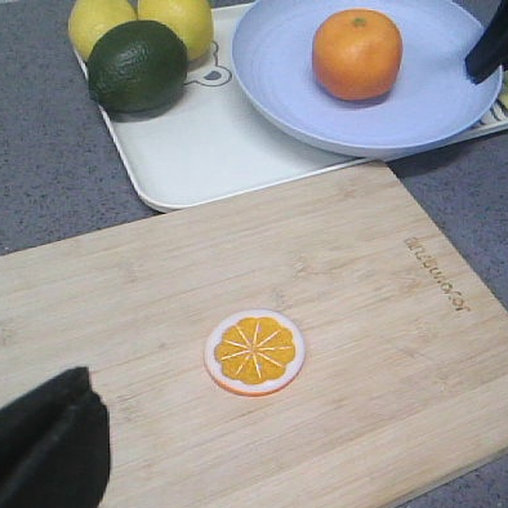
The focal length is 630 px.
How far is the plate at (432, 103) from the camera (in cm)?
52.9
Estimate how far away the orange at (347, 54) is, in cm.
52.4
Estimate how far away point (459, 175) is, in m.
0.501
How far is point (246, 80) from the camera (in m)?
0.537
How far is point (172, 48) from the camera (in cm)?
50.1
